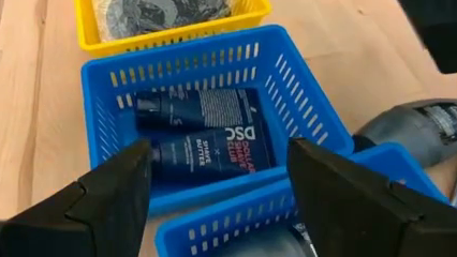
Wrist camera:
### As pictured, is the blue tray near x=249, y=58 to the left or the right of the gripper fingers?
Right.

### Horizontally, relative to the blue tray near x=249, y=58, is the bottle near x=435, y=126 left or right in the picture?
Right.

### Does the blue tray near x=249, y=58 need to move down or up in the image so that it reaches the bottle near x=435, y=126?
Down.

